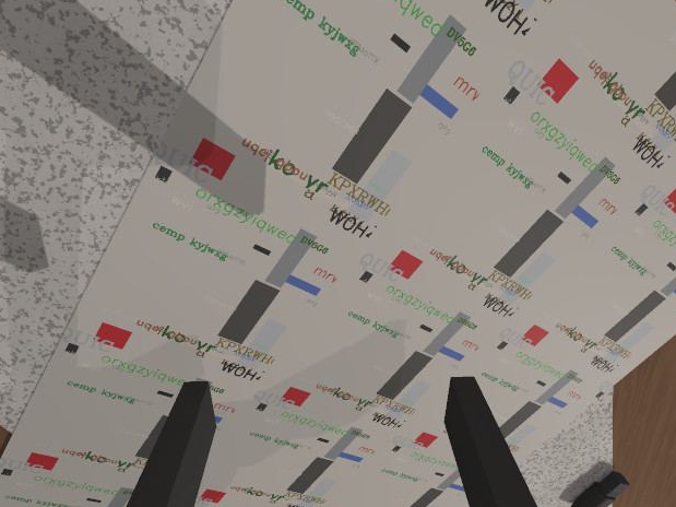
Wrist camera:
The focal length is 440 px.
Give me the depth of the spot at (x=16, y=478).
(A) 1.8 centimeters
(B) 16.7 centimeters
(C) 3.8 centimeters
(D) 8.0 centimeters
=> B
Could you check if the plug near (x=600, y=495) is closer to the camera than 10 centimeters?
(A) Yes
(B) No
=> B
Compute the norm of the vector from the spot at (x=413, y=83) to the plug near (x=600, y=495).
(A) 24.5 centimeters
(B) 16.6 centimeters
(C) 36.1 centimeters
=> A
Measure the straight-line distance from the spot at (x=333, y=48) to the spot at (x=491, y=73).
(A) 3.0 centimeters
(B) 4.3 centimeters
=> B
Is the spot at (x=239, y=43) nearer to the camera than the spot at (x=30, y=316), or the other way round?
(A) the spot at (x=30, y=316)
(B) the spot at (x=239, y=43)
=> B
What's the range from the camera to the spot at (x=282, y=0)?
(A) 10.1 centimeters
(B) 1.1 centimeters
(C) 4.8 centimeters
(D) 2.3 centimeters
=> A
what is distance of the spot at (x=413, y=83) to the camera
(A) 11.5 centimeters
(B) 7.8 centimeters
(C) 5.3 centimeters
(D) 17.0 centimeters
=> A
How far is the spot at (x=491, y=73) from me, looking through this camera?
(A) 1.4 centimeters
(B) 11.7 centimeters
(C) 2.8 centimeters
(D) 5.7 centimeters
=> B
